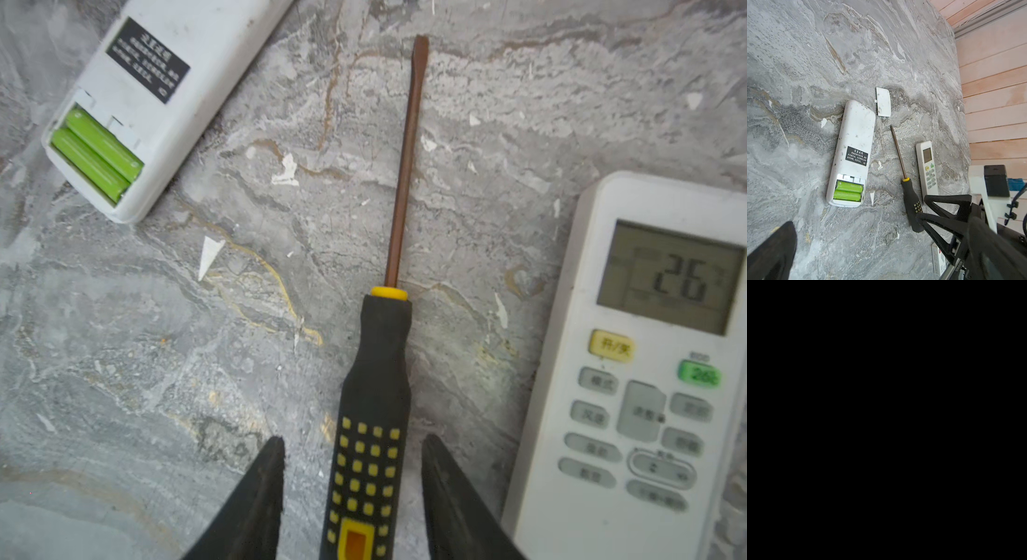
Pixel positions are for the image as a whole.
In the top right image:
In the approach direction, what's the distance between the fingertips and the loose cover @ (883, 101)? 9.4 in
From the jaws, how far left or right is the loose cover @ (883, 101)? right by 0.3 in
